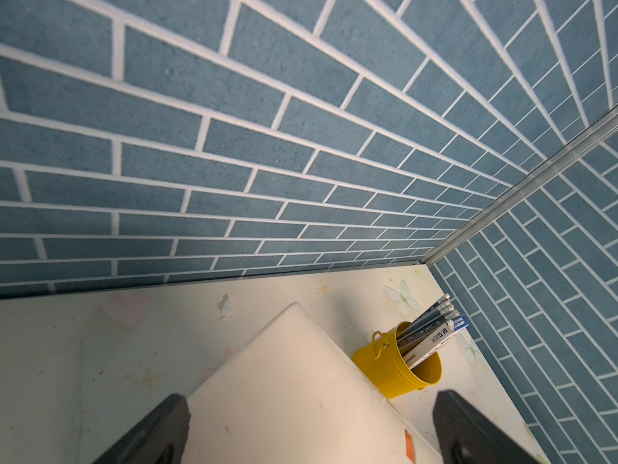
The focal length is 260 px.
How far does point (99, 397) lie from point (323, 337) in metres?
0.273

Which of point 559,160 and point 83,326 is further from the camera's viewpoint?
point 559,160

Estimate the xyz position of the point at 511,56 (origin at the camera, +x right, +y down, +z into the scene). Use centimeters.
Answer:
(24.3, -19.5, 32.0)

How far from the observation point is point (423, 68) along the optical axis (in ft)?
0.928

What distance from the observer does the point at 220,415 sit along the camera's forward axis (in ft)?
0.390

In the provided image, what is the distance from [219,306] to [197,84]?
28.9 cm

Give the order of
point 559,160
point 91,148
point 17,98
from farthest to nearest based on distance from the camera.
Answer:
point 559,160 → point 91,148 → point 17,98

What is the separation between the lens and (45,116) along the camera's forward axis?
0.191 m

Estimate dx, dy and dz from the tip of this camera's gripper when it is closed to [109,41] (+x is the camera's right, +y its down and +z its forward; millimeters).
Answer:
(-128, -170, 83)

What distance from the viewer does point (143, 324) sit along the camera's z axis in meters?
0.331

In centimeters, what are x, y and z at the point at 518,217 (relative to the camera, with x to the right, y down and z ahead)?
(56.2, -3.4, 69.4)

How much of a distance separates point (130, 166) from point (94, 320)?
196mm

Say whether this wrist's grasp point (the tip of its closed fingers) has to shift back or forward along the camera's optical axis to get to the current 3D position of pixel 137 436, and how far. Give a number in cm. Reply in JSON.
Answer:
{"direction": "back", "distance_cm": 2.3}

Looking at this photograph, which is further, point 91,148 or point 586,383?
point 586,383

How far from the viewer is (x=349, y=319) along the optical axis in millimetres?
517

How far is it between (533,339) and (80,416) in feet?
2.996

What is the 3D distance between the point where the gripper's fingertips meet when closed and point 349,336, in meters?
0.428

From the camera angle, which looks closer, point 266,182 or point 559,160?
point 266,182

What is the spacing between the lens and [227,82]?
219mm

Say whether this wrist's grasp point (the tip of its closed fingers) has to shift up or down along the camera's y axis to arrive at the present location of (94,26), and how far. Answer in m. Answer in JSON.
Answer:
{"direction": "up", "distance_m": 0.173}

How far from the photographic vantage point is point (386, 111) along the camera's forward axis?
307mm

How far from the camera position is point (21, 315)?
28.2 cm

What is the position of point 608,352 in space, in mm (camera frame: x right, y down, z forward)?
(664, 248, 551)

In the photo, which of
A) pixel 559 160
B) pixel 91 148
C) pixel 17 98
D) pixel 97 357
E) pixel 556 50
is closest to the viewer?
pixel 17 98

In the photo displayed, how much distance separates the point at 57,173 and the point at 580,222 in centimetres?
92.6

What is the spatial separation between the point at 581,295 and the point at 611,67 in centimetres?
44.6

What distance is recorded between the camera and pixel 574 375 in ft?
1.934
